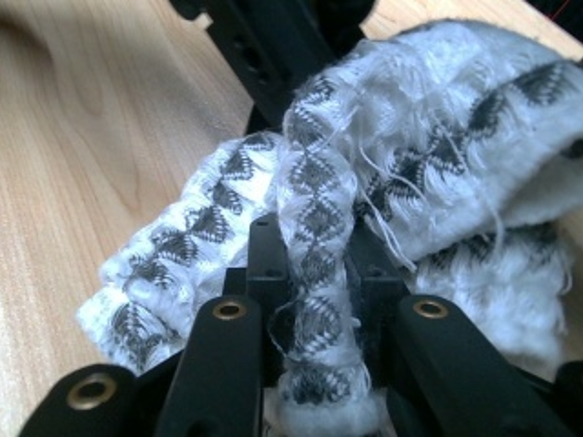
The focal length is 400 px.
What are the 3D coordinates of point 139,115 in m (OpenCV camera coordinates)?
(-0.063, -0.042, 0.160)

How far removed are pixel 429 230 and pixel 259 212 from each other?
1.48 inches

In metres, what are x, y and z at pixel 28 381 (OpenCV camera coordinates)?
(-0.066, 0.041, 0.096)

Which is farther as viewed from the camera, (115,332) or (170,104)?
(170,104)

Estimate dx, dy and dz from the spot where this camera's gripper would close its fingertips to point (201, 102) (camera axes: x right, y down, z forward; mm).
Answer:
(-44, -59, 64)

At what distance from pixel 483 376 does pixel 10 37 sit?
205 mm

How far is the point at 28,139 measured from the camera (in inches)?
5.35

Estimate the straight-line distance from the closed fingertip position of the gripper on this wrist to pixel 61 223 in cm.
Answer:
7.7

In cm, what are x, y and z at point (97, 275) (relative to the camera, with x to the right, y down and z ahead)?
(-5.9, 1.7, 11.7)

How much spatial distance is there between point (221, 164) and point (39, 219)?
0.231ft

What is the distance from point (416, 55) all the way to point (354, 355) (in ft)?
0.204

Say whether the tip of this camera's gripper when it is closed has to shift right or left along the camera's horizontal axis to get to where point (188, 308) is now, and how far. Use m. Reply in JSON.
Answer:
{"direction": "left", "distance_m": 0.025}

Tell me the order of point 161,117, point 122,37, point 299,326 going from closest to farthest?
1. point 299,326
2. point 161,117
3. point 122,37

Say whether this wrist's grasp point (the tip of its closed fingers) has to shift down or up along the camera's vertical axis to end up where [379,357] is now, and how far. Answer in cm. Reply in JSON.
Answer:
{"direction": "down", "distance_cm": 1.9}

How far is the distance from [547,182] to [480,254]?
21 mm

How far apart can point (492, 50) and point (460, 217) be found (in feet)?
0.120

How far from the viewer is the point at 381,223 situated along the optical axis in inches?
3.51

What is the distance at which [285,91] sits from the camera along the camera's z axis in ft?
0.298

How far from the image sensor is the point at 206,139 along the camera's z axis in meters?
0.165

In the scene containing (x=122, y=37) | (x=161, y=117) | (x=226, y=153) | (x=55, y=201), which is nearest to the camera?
(x=226, y=153)

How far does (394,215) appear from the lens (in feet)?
0.292

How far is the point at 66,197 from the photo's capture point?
128 mm

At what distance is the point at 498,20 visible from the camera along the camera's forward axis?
37.4cm

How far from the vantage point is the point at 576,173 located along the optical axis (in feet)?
0.294

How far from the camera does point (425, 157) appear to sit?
0.087 meters

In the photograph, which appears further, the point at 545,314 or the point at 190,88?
the point at 190,88
